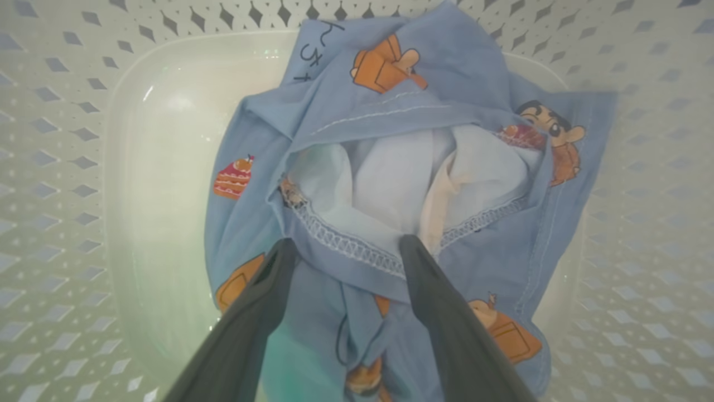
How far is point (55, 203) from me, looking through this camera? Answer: roughly 99 mm
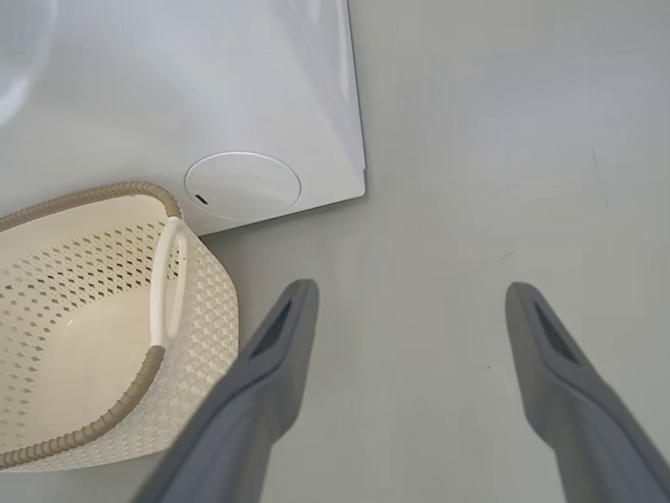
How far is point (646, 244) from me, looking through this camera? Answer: roughly 373 mm
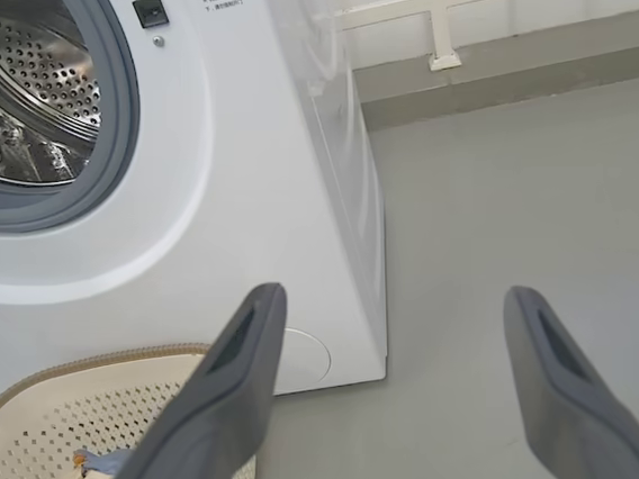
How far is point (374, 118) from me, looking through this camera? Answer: roughly 1163 mm
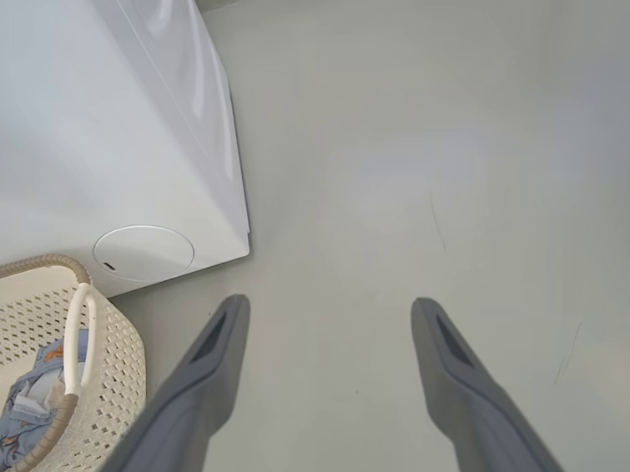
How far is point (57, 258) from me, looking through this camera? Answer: roughly 411 mm
